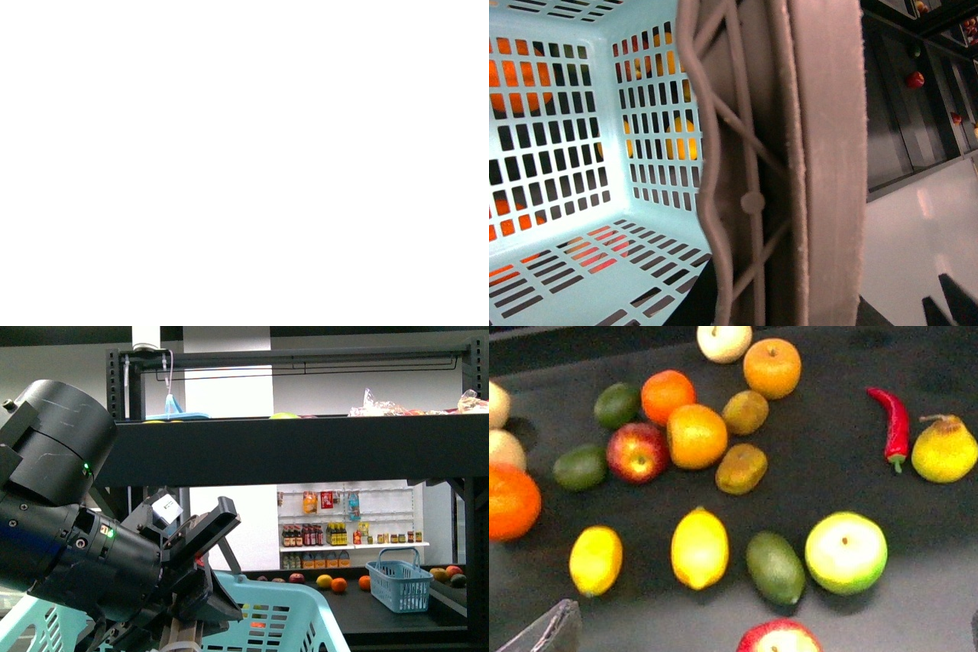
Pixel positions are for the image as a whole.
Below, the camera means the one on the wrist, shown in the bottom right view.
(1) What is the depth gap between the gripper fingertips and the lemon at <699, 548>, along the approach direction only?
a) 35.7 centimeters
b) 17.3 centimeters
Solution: a) 35.7 centimeters
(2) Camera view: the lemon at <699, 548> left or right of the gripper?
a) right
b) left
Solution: b) left
